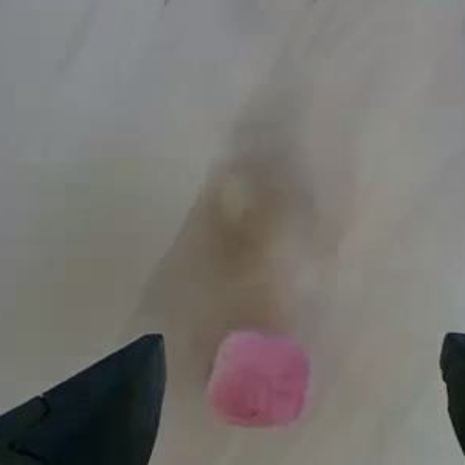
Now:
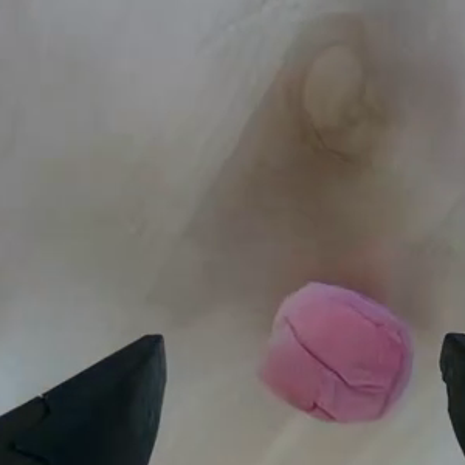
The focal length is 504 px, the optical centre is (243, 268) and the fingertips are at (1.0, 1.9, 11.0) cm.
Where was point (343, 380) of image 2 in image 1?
[273, 392]
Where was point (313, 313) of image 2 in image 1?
[248, 348]
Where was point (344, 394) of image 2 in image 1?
[275, 401]
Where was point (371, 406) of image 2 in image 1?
[291, 407]
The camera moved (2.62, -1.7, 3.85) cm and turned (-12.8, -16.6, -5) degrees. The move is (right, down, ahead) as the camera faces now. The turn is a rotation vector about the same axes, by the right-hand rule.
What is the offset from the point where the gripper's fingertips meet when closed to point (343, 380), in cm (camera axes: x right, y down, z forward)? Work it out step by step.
Same point in image 1: (273, 392)
Lens distortion: small
With the camera's turn undone = (273, 392) rotated by (12.8, 16.6, 5) degrees = (417, 289)
Shift in y = 289 − 380 = -91 px
Pixels from centre = 289 − 268 = 21 px
Depth = (focal length × move down − pixels from centre × move ahead) ÷ shift = (504 × (-1.7) − 21 × 3.85) ÷ (-91) = (-856.8 − 80.85) ÷ (-91) = -937.65 ÷ (-91) = 10.3 cm
Right of the camera = (x − centre x) × depth ÷ focal length = (343 − 243) × 10.3 ÷ 504 = 2.0 cm
Down from the camera = (y − centre y) × depth ÷ focal length = (380 − 268) × 10.3 ÷ 504 = 2.3 cm
Offset = (right, down, depth) − fingertips = (2.0, 2.3, 10.3) − (1.0, 1.9, 11.0) = (1.0, 0.4, -0.7) cm
Would the fingertips close on that exact spot? yes
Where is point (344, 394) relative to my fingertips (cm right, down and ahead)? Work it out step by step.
Same point in image 1: (275, 401)
Lens distortion: small
With the camera's turn undone = (275, 401) rotated by (12.8, 16.6, 5) degrees = (418, 298)
Shift in y = 298 − 394 = -96 px
Pixels from centre = 298 − 268 = 30 px
Depth = (focal length × move down − pixels from centre × move ahead) ÷ shift = (504 × (-1.7) − 30 × 3.85) ÷ (-96) = (-856.8 − 115.5) ÷ (-96) = -972.3 ÷ (-96) = 10.1 cm
Right of the camera = (x − centre x) × depth ÷ focal length = (344 − 243) × 10.1 ÷ 504 = 2.0 cm
Down from the camera = (y − centre y) × depth ÷ focal length = (394 − 268) × 10.1 ÷ 504 = 2.5 cm
Offset = (right, down, depth) − fingertips = (2.0, 2.5, 10.1) − (1.0, 1.9, 11.0) = (1.0, 0.6, -0.9) cm
Would the fingertips close on that exact spot? yes
